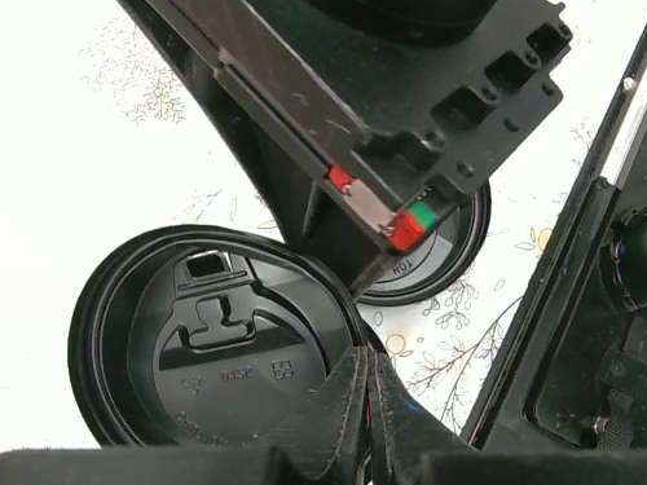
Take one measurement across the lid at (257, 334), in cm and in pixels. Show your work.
Real span ≈ 8.8 cm
Opposite edges: (70, 334), (365, 334)
Apparent span = 365 − 70 = 295 px
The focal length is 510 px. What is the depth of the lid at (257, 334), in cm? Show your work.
Depth = focal length × real span ÷ apparent span = 510 × 8.8 ÷ 295 = 15.2 cm
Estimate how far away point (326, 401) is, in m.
0.102
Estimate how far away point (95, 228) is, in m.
0.217
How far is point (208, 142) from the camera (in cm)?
23.1
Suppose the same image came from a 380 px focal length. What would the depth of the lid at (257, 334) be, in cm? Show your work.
Depth = focal length × real span ÷ apparent span = 380 × 8.8 ÷ 295 = 11.3 cm
